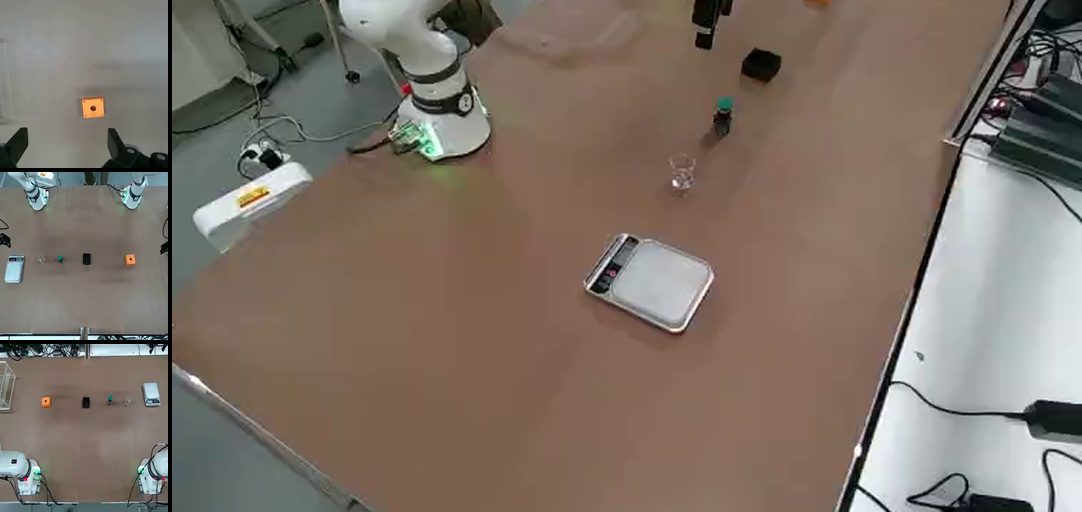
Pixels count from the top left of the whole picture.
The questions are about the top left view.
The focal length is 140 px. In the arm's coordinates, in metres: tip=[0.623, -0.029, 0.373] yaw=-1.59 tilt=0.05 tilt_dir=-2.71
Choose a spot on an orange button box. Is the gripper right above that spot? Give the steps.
Orange button box: pixel (93, 107)
Where the gripper would land: (73, 82)
Gap right in the picture ≈ 0.075 m
Gap up in the picture ≈ -0.094 m
Picture right, in the arm's axes = (cos(yaw), sin(yaw)) = (cos(-1.59), sin(-1.59)) = (-0.019, -1.000)
Picture up, in the arm's axes = (-sin(yaw), cos(yaw)) = (1.000, -0.019)
Move = gap right × picture right + gap up × picture up = 0.075 × (-0.019, -1.000) + (-0.094) × (1.000, -0.019) = (-0.095, -0.073) m
Goal = tip + move = (0.623, -0.029) + (-0.095, -0.073) = (0.528, -0.102) m
Length of the move = √((-0.095)² + (-0.073)²) = 0.120 m
Lined up (within 0.02 m)? 0.120 ≥ 0.02, so no
